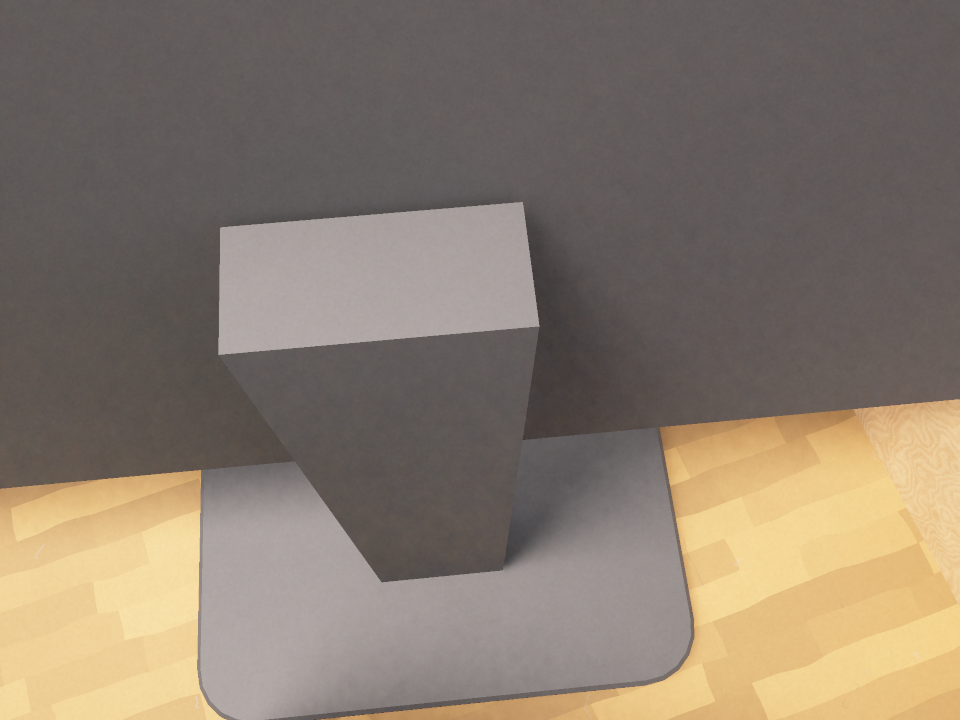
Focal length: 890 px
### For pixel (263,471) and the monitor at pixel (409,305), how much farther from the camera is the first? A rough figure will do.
0.27 m.

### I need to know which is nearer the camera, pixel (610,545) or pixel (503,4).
Pixel (503,4).

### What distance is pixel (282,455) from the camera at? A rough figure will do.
0.30 m.

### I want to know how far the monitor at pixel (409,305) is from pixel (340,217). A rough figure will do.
0.02 m.

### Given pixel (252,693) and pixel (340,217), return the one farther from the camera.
Pixel (252,693).

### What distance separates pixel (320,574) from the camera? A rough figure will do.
0.40 m.

